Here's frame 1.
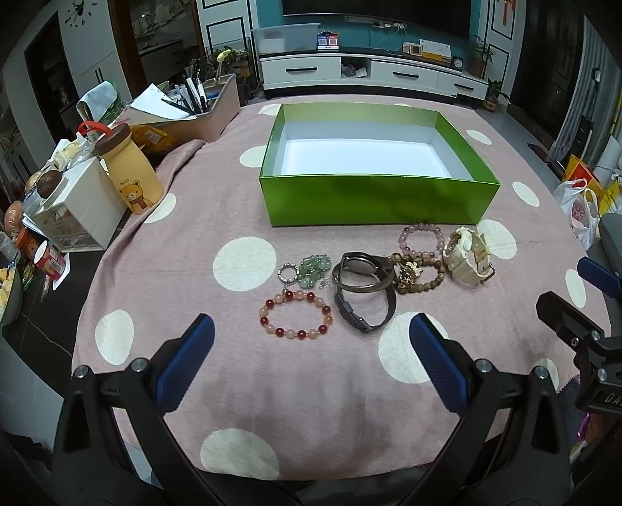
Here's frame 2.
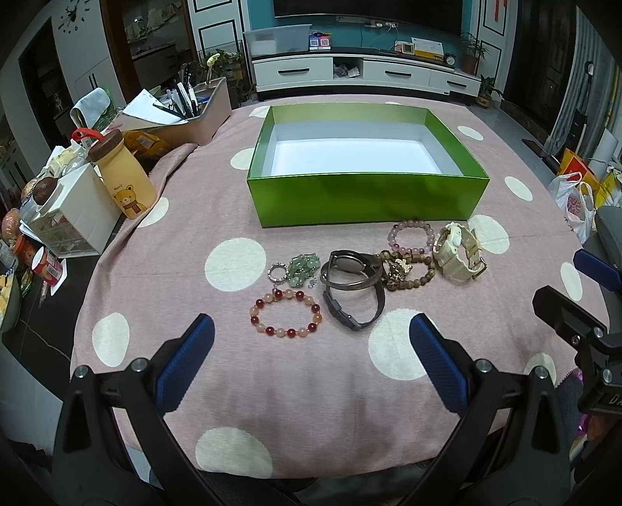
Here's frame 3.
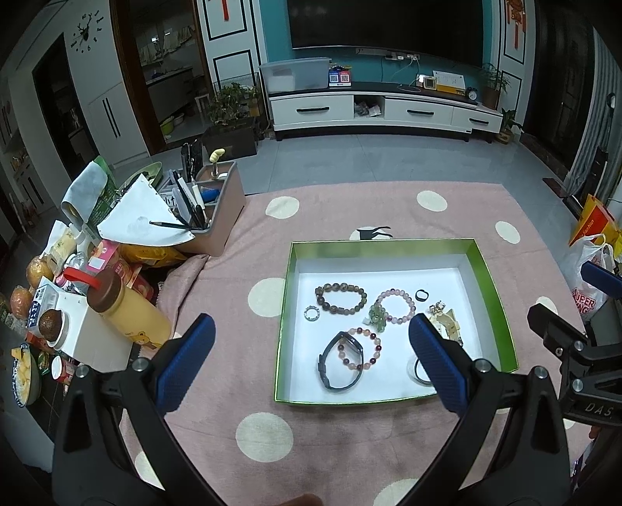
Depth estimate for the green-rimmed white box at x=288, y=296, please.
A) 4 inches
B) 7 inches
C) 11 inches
C) 11 inches
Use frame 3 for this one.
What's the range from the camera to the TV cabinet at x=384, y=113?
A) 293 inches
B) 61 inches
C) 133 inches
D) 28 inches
B) 61 inches
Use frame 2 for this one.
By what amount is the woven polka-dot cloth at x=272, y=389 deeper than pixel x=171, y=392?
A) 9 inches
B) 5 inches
B) 5 inches
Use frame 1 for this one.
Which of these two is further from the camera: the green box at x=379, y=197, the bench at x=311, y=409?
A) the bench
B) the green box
B) the green box
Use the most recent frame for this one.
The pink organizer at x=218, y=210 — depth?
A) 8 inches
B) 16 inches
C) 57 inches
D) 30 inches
B) 16 inches
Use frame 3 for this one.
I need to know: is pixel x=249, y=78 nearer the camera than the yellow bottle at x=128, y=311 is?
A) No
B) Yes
A) No
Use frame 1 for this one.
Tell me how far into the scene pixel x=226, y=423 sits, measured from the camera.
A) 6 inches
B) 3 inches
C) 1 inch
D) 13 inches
A) 6 inches
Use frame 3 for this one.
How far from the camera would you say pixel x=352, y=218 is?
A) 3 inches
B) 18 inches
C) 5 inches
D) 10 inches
B) 18 inches
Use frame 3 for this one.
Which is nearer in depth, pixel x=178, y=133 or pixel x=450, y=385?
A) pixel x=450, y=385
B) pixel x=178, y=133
A) pixel x=450, y=385
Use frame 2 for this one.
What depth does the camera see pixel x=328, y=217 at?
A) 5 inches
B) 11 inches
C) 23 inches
B) 11 inches
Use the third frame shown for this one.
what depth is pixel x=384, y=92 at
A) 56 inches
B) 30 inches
A) 56 inches
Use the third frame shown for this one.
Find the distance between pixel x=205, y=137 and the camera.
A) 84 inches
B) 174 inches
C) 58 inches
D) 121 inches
C) 58 inches
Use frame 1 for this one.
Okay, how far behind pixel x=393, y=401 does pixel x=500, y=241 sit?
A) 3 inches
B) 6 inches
A) 3 inches
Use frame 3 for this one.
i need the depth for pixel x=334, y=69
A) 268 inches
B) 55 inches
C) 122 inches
B) 55 inches
